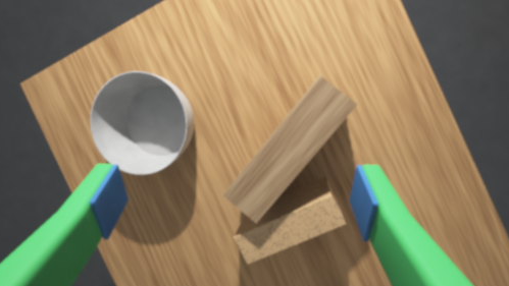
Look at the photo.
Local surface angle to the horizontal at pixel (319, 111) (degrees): 0
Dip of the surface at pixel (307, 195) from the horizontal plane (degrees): 90
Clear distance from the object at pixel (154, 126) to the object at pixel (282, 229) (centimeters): 12.2
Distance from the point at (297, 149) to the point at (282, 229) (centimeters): 10.1
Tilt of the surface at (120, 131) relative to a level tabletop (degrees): 71
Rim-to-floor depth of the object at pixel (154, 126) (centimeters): 6.3
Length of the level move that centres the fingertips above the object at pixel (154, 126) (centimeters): 18.5
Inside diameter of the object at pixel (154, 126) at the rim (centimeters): 13.4
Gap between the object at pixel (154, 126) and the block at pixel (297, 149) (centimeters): 7.9
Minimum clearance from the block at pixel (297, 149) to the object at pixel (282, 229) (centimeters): 1.0
